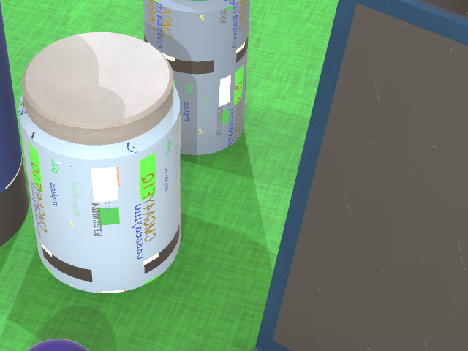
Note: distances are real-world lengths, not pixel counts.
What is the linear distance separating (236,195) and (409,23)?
0.24m

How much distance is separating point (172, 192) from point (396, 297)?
5.60 inches

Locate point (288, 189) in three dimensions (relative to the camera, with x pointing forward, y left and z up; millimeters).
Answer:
(691, -35, -9)

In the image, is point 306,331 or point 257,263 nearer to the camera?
point 306,331

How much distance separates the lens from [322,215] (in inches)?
20.93

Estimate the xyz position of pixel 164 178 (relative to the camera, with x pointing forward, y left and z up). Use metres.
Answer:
(0.580, 0.037, -0.002)

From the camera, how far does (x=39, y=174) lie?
1.870 ft

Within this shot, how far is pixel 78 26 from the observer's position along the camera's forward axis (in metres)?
0.81

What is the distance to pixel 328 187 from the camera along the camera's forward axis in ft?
1.72

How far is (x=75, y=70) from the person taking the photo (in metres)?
0.56

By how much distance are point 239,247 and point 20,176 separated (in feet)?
0.45

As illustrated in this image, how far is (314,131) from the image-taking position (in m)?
0.52

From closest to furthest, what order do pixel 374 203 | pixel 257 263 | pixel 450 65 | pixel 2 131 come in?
1. pixel 450 65
2. pixel 374 203
3. pixel 2 131
4. pixel 257 263

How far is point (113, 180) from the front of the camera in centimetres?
55.7

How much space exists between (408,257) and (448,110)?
7.9 centimetres

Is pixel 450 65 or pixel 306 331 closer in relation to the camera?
pixel 450 65

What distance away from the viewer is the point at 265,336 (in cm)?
58.2
